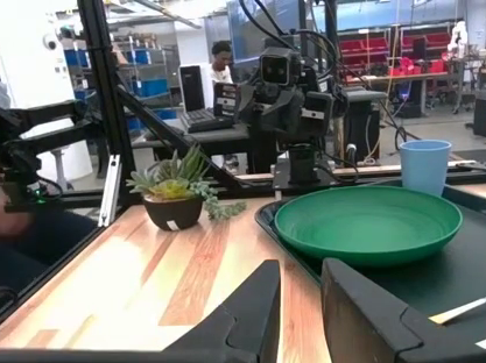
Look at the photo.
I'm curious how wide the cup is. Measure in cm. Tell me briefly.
Around 7.2 cm across.
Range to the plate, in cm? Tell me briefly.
Roughly 58.0 cm from the viewpoint.
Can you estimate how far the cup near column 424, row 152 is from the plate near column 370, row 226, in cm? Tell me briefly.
Around 14.8 cm.
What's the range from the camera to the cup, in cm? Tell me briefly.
About 59.3 cm.
